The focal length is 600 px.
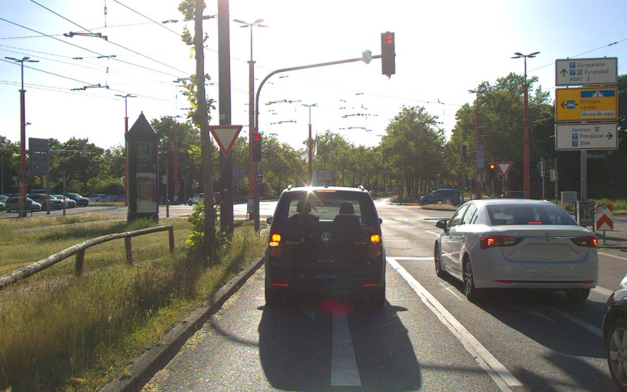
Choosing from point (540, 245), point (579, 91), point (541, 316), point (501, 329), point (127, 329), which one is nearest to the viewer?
point (127, 329)

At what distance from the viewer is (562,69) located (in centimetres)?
2213

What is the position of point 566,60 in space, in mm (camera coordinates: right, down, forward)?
(9468, -4815, 22092)

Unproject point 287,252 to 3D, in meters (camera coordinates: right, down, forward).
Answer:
(-0.35, 0.71, 7.95)

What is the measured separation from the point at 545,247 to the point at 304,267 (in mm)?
3329

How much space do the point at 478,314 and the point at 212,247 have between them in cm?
638

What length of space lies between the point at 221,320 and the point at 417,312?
2579 mm

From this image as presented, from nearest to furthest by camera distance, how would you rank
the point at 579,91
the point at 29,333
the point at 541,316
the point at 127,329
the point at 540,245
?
the point at 29,333 < the point at 127,329 < the point at 541,316 < the point at 540,245 < the point at 579,91

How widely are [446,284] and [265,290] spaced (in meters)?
3.14

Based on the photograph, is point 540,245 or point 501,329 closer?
point 501,329

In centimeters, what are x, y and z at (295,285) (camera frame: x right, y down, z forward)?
(-24, 113, 801)

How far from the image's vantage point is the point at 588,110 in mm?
21998

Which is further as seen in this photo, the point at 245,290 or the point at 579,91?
the point at 579,91

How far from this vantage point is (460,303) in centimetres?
859

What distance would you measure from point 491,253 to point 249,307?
3415 millimetres

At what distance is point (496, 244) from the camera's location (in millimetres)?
8280

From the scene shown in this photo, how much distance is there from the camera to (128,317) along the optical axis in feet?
21.5

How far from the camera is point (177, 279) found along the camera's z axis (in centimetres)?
882

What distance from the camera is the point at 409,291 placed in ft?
31.3

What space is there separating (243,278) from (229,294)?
55.0 inches

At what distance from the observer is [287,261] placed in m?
8.07

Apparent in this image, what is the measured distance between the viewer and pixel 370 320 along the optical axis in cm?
752

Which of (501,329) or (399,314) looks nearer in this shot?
(501,329)
